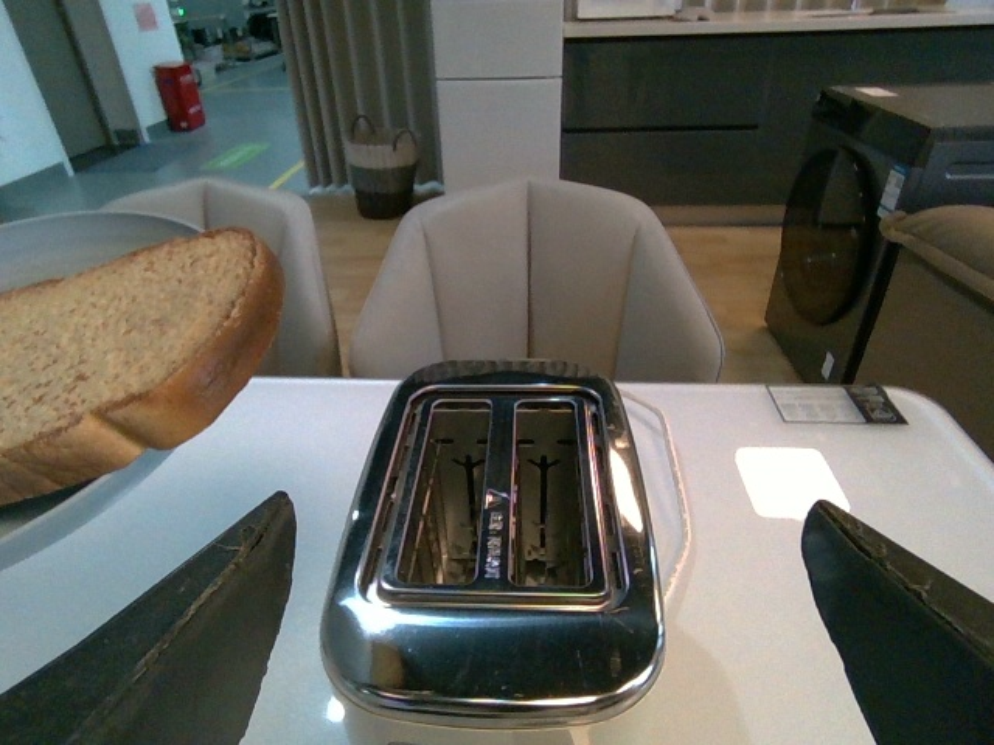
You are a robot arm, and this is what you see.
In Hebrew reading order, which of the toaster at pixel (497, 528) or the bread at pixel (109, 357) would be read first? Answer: The toaster
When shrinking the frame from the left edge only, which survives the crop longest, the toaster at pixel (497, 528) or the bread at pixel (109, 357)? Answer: The toaster
